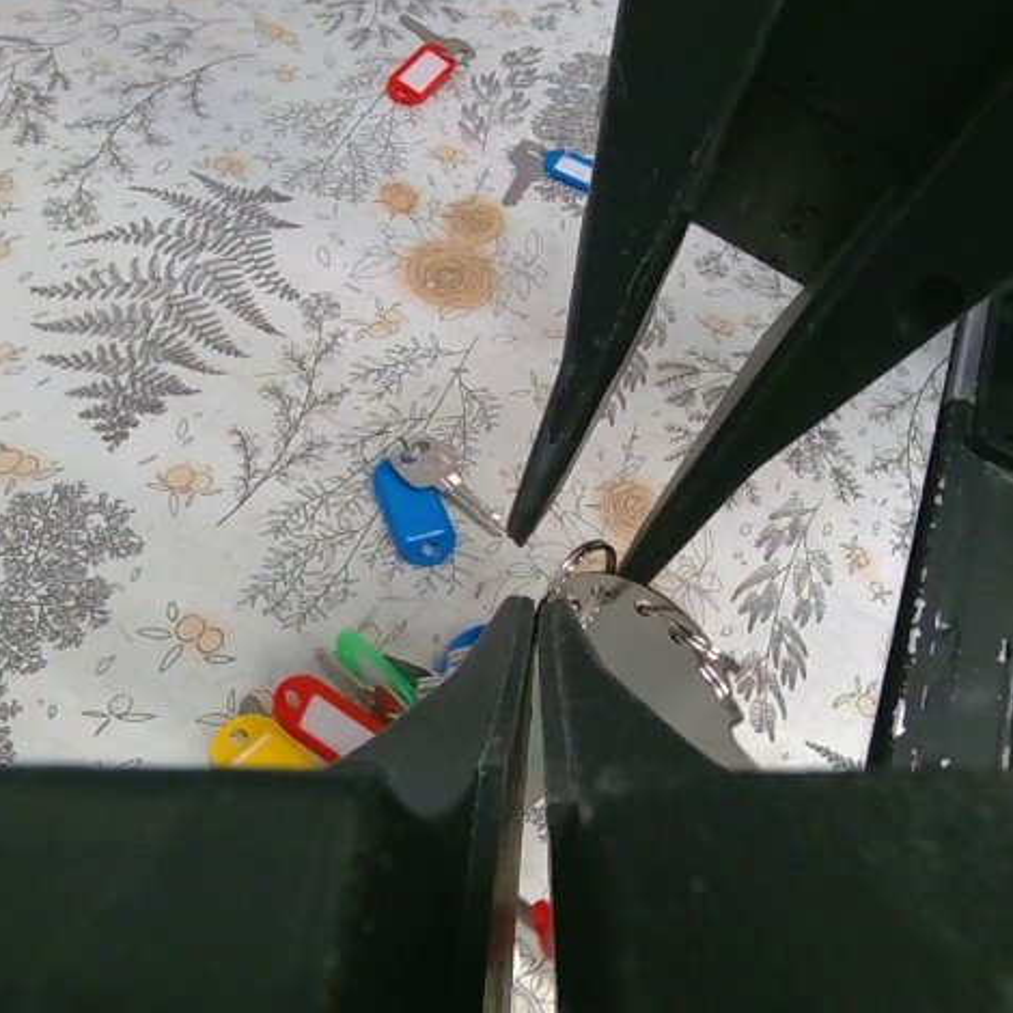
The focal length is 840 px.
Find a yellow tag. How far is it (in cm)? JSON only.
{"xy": [253, 742], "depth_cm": 25.4}
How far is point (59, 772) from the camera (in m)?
0.03
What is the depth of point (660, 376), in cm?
37.5
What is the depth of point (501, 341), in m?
0.37
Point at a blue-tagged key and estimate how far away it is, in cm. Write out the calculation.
Pixel: (414, 516)
Edge pixels: (386, 522), (442, 500)
Apparent size = sqrt((442 - 386)^2 + (522 - 500)^2) = 60 px
Actual size ≈ 2.2 cm
Depth = focal length * actual size / apparent size = 840 * 2.2 / 60 = 30.8 cm
